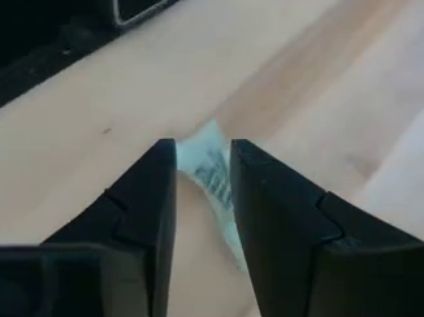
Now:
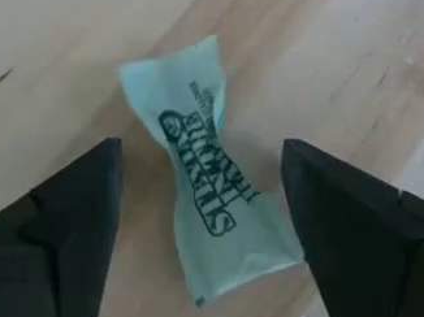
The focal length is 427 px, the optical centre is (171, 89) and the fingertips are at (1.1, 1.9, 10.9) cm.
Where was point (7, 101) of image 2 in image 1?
[107, 144]
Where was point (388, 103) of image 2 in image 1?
[334, 173]
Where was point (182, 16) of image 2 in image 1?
[214, 109]
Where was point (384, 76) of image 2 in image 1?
[332, 157]
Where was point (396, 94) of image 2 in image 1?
[339, 168]
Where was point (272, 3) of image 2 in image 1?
[269, 107]
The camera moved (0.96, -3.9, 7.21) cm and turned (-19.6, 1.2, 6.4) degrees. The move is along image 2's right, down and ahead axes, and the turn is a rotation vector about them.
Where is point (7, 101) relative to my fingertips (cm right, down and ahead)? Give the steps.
Match in image 1: (107, 144)
Lens distortion: small
Corrected for the turn = (107, 144) rotated by (19.6, -1.2, -6.4) degrees = (95, 4)
Parallax in y = 4 - 101 = -97 px
Pixels from centre = 4 - 89 = -85 px
Depth = (focal length * move down - pixels from centre * move ahead) / parallax = (427 * (-3.9) - (-85) * 7.21) / (-97) = (-1665.3 - (-612.85)) / (-97) = -1052.45 / (-97) = 10.8 cm
Right of the camera = (x - centre x) * depth / focal length = (7 - 171) * 10.8 / 427 = -4.1 cm
Down from the camera = (y - centre y) * depth / focal length = (101 - 89) * 10.8 / 427 = 0.3 cm
Offset = (right, down, depth) - fingertips = (-4.1, 0.3, 10.8) - (1.1, 1.9, 10.9) = (-5.2, -1.6, -0.1) cm
Between the fingers? no
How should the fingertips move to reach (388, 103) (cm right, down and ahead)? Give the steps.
Match in image 1: (334, 173)
Lens distortion: small
Corrected for the turn = (334, 173) rotated by (19.6, -1.2, -6.4) degrees = (324, 7)
Parallax in y = 7 - 103 = -96 px
Pixels from centre = 7 - 89 = -82 px
Depth = (focal length * move down - pixels from centre * move ahead) / parallax = (427 * (-3.9) - (-82) * 7.21) / (-96) = (-1665.3 - (-591.22)) / (-96) = -1074.08 / (-96) = 11.2 cm
Right of the camera = (x - centre x) * depth / focal length = (388 - 171) * 11.2 / 427 = 5.7 cm
Down from the camera = (y - centre y) * depth / focal length = (103 - 89) * 11.2 / 427 = 0.4 cm
Offset = (right, down, depth) - fingertips = (5.7, 0.4, 11.2) - (1.1, 1.9, 10.9) = (4.6, -1.5, 0.3) cm
Between the fingers? maybe
